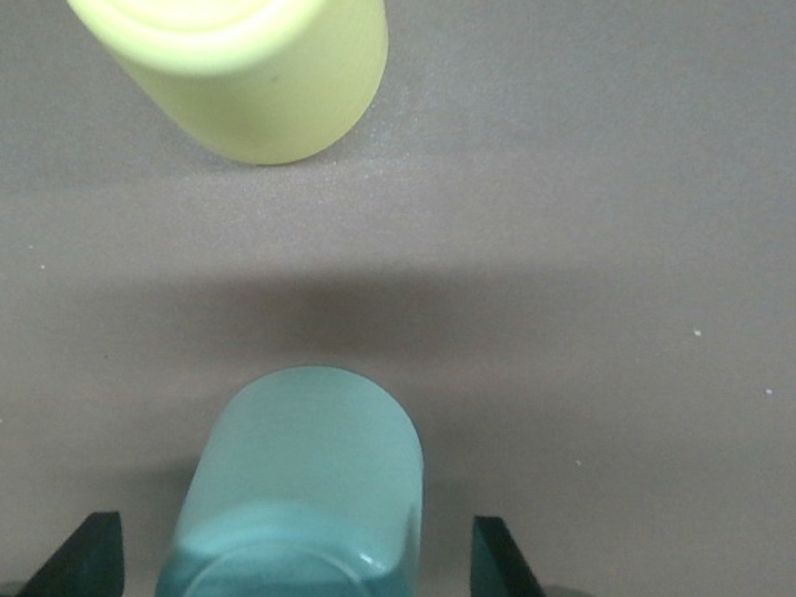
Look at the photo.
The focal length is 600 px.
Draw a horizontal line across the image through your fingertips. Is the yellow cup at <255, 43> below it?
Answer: No.
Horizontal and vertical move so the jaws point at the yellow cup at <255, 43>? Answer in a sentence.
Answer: The planar move that aligns the end effector with the yellow cup at <255, 43> is 0.6 cm to the left and 11.5 cm up.
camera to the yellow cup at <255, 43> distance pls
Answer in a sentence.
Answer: From the lens, the yellow cup at <255, 43> is about 10.8 cm away.
